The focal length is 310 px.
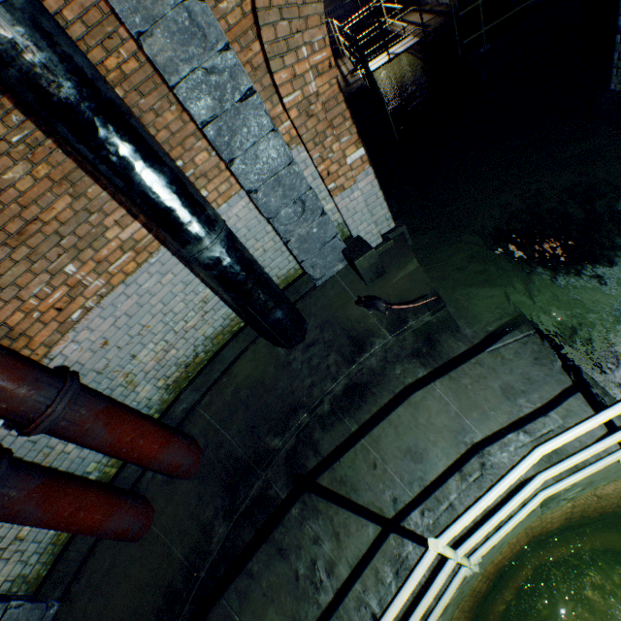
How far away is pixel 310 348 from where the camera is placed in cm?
429

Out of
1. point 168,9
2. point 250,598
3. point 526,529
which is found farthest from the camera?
point 526,529

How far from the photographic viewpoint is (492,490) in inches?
61.9

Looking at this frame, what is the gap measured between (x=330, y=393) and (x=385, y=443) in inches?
36.1

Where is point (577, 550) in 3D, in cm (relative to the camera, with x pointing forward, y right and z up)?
(874, 753, -676)

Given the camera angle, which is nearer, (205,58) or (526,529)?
(205,58)

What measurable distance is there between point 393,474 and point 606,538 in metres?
8.78

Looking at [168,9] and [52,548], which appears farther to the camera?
[52,548]

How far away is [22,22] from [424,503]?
15.2 ft

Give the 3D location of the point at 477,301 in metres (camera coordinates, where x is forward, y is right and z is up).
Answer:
(3.74, 2.02, 0.11)

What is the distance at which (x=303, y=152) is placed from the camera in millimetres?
3725

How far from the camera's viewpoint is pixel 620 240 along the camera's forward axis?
3488 mm

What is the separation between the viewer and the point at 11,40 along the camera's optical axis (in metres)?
2.03

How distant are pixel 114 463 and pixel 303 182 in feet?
13.7

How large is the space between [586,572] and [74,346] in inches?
539

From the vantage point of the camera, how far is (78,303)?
329cm

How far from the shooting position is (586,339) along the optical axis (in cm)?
313

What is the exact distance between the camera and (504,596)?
776 cm

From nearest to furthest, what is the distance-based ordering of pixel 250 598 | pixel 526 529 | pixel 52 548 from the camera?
1. pixel 250 598
2. pixel 52 548
3. pixel 526 529

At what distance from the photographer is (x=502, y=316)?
137 inches

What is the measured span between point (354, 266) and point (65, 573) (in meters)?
4.96

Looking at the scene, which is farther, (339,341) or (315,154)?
(339,341)

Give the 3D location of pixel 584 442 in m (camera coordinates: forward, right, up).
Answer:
(2.44, 2.15, -1.04)
